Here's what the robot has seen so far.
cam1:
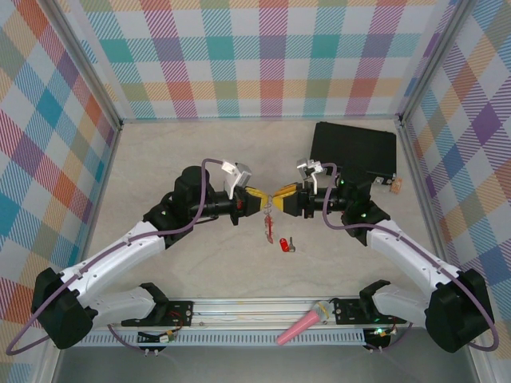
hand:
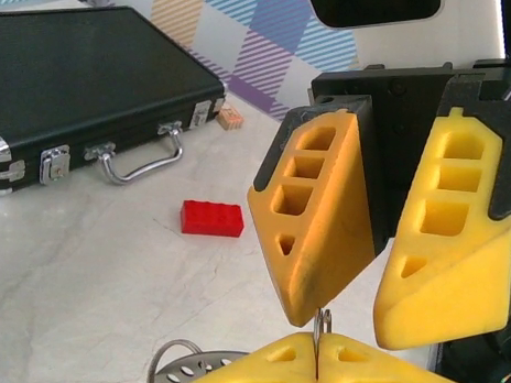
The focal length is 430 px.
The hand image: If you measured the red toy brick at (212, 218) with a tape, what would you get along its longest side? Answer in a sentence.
The estimated length of the red toy brick at (212, 218) is 2.7 inches.
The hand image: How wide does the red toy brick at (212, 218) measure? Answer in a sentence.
The breadth of the red toy brick at (212, 218) is about 1.4 inches.
